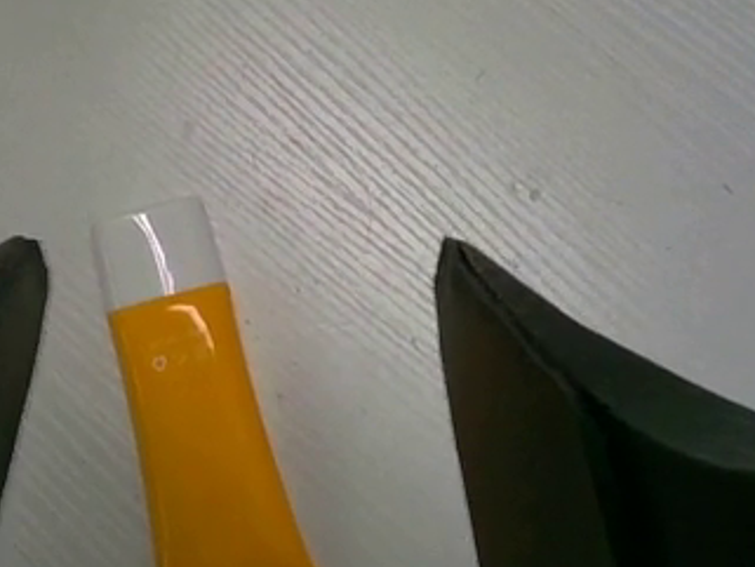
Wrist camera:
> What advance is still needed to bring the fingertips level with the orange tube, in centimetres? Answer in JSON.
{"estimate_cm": 1.4}
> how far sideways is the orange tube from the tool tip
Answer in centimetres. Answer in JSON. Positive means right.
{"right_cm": -1.6}
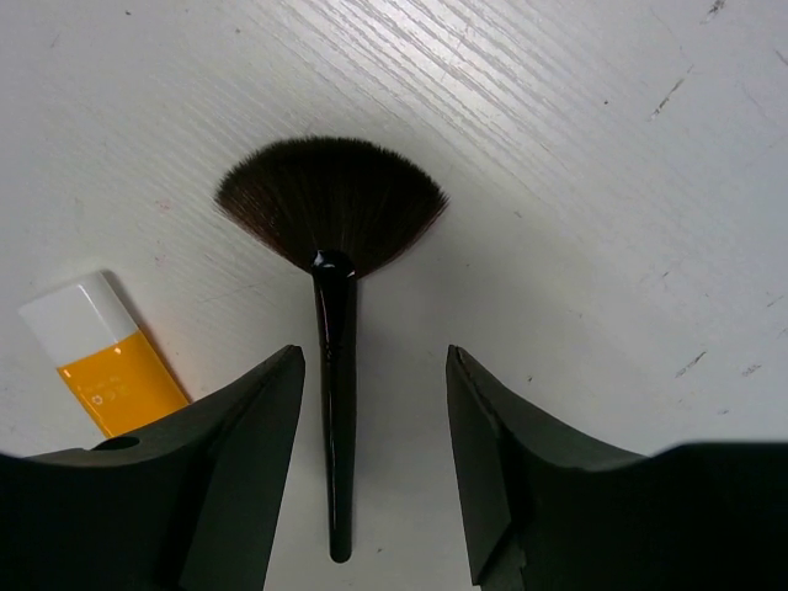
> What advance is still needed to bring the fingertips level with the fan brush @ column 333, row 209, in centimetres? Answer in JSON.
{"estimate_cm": 4.7}
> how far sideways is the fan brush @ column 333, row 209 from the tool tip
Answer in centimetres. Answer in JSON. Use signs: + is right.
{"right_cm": -1.5}
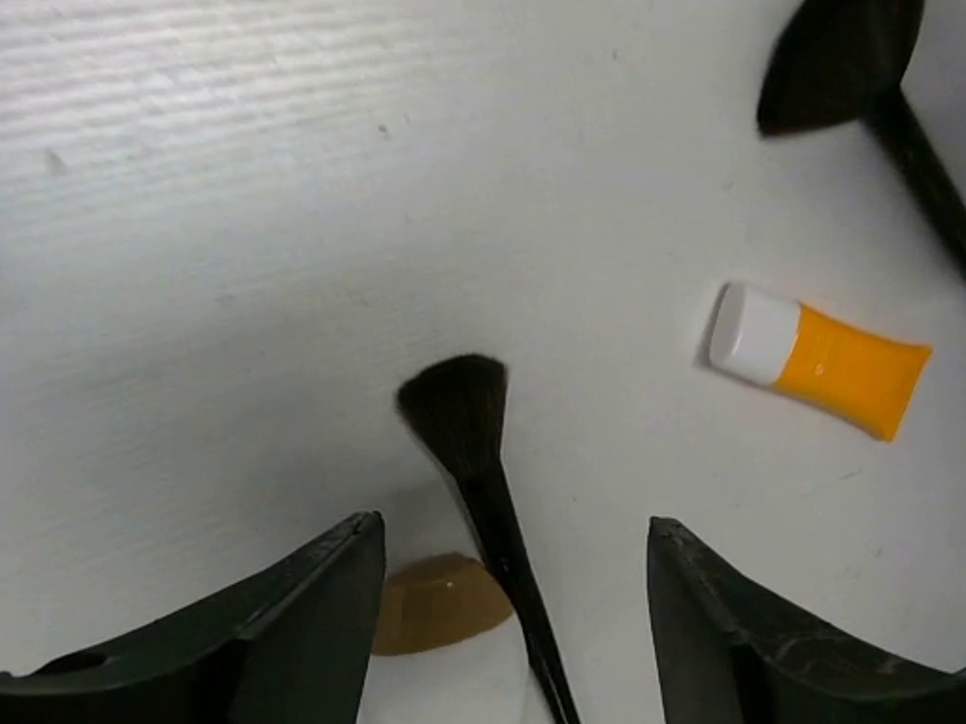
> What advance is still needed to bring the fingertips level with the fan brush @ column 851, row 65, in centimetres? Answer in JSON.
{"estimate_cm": 19.7}
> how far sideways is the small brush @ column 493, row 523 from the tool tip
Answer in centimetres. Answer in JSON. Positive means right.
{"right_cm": -1.2}
